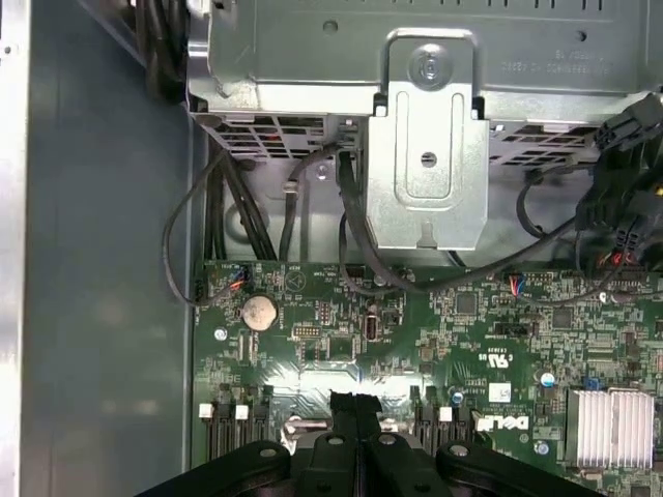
distance from the round silver battery at (257,309) to point (397,349) (mm) = 87
z offset the round silver battery at (257,309) from point (248,104) (mm) = 75
real distance point (319,349) to point (627,384) (mm) = 189
viewer distance to point (327,280) (mm) = 247
